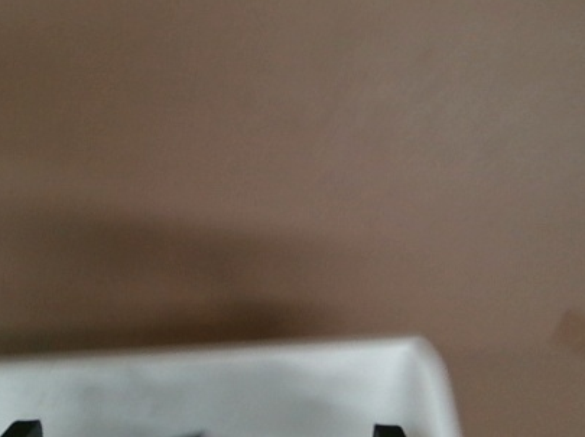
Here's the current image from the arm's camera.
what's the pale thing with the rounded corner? It looks like a white tray or open box, only partly in view.
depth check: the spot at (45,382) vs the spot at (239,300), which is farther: the spot at (239,300)
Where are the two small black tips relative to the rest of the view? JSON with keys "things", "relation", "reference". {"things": "two small black tips", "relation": "at", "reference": "bottom edge of the view"}
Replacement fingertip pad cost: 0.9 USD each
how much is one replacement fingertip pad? 0.9 USD each
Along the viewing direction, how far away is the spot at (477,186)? 36cm
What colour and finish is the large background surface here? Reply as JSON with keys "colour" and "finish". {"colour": "brown", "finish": "plain, mostly smooth"}
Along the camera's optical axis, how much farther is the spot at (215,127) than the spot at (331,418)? 12cm
